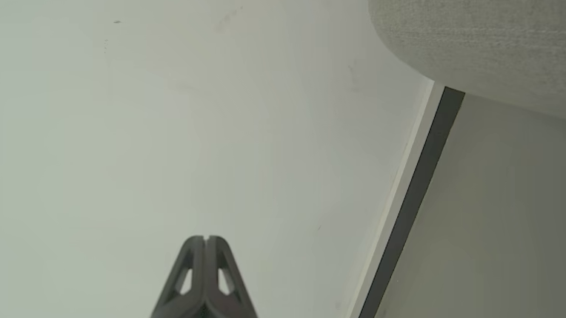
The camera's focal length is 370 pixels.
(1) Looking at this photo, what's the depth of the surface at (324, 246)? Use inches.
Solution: It's 31 in away.
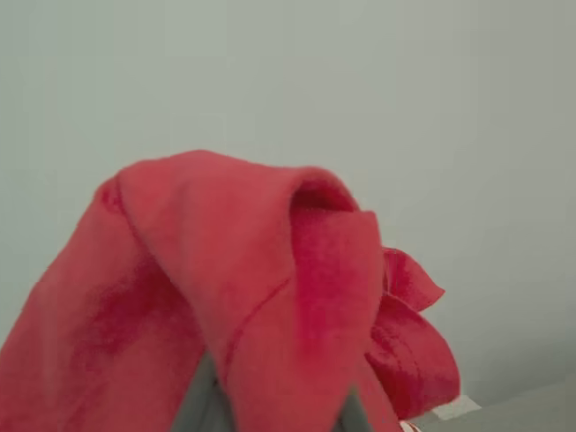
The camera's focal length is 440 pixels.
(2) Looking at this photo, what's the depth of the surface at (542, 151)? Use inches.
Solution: It's 25 in away.
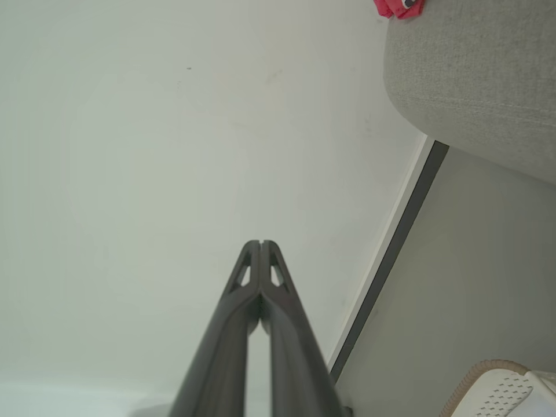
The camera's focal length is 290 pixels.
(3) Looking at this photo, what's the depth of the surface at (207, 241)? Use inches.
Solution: It's 28 in away.
